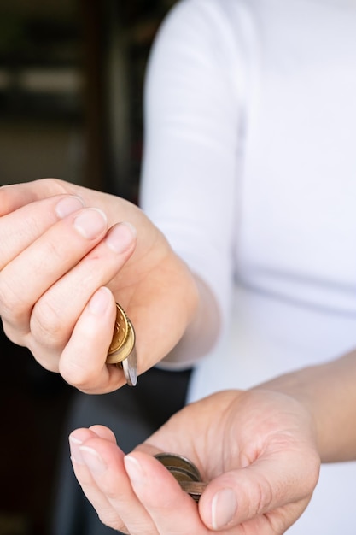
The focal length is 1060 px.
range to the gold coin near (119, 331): 385 mm
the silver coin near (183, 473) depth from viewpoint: 390 mm
